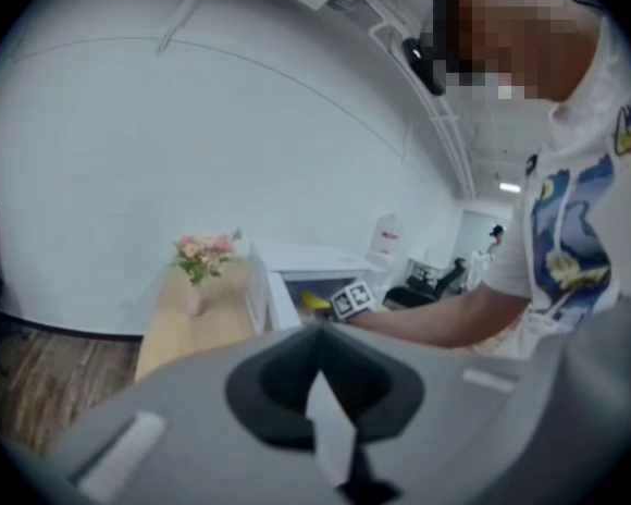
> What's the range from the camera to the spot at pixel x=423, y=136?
2.11 m
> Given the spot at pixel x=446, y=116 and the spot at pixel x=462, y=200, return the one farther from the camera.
the spot at pixel x=462, y=200
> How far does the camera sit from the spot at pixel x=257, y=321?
0.45 m
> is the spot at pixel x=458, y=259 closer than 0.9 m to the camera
nope
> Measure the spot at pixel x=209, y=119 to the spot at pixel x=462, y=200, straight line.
6.29 m
